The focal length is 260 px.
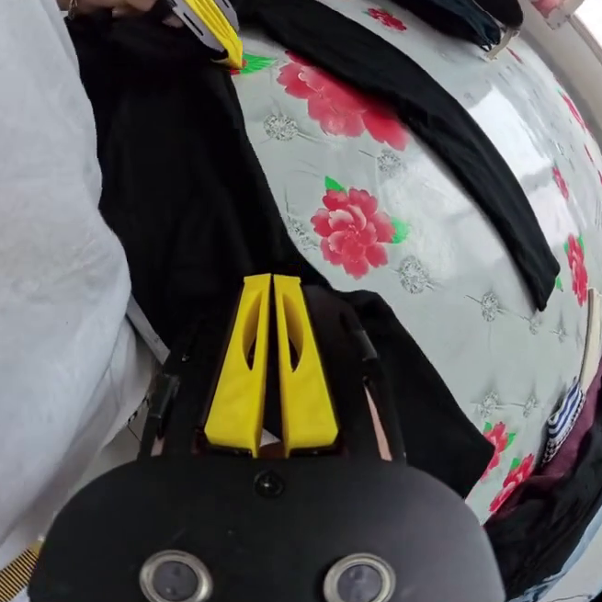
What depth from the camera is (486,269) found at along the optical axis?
0.270m

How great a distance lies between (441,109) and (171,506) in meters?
0.442

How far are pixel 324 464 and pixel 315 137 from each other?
10.52 inches

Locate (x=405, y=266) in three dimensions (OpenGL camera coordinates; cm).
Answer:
(10.2, 3.1, -24.0)

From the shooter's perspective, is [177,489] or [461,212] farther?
[461,212]

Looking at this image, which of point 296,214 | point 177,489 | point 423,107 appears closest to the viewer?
point 177,489

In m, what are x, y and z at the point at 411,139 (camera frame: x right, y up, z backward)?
(0.137, 0.185, -0.256)

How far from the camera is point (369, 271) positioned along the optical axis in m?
0.230

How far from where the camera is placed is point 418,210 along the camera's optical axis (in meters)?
0.249

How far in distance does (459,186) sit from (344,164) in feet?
0.512

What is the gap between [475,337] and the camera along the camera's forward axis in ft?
0.853

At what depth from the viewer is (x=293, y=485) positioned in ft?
0.152

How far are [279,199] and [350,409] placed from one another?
0.191 metres

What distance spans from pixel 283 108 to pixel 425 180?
0.569 feet

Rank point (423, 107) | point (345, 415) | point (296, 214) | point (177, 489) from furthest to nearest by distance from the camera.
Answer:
1. point (423, 107)
2. point (296, 214)
3. point (345, 415)
4. point (177, 489)

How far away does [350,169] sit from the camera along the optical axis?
23.4 centimetres

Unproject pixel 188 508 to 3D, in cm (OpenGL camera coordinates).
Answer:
(-2.1, -4.3, -3.9)

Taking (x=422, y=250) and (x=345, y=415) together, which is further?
(x=422, y=250)

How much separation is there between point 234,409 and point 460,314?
0.270 m

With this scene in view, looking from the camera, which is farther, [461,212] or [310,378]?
[461,212]

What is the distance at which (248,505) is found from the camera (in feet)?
0.138

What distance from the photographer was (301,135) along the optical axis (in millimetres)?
226

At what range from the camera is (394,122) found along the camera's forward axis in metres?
0.253
